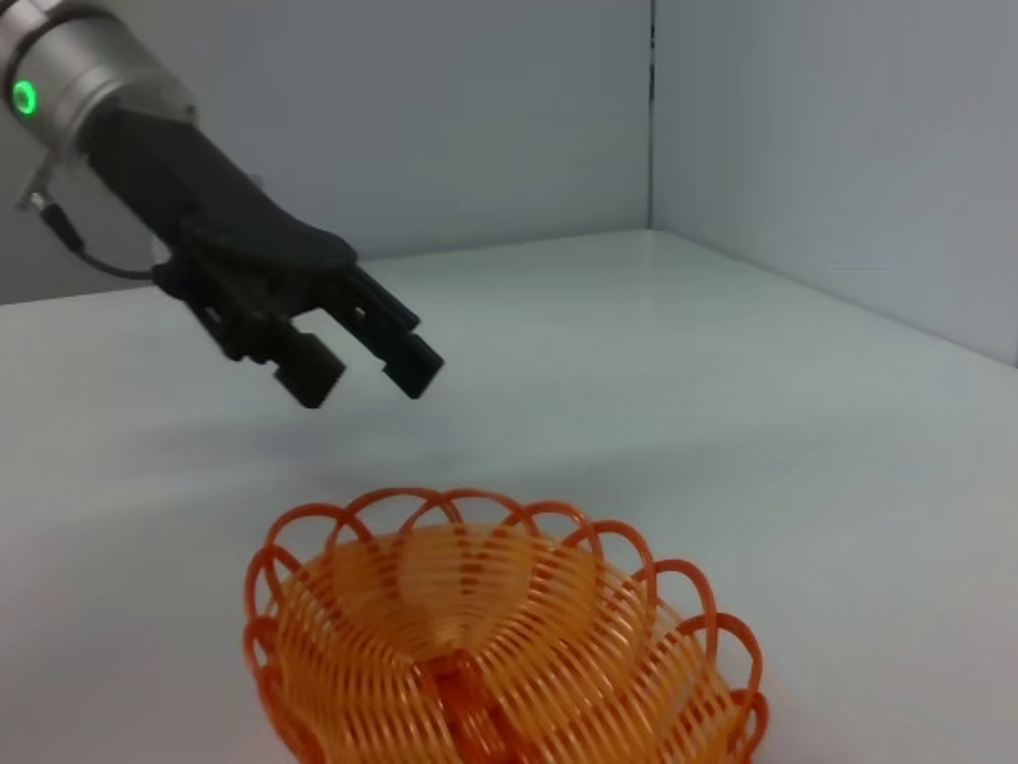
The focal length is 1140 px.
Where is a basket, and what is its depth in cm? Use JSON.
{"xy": [462, 642], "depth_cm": 35.7}
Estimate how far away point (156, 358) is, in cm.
65.5
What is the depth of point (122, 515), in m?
0.47
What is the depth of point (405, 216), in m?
0.88
